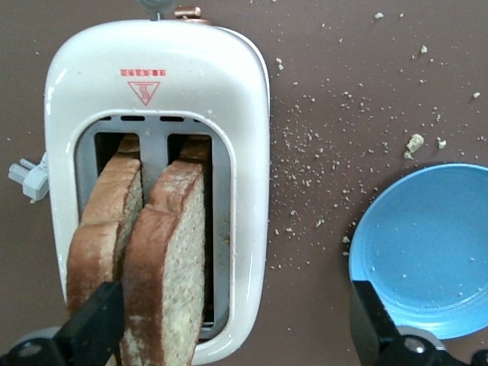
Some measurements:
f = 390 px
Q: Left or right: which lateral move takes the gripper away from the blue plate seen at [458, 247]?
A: left
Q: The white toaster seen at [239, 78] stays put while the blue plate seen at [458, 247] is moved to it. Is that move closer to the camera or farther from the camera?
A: closer
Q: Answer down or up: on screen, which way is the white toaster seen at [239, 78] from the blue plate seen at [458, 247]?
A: up
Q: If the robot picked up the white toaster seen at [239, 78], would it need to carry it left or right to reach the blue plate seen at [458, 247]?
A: right
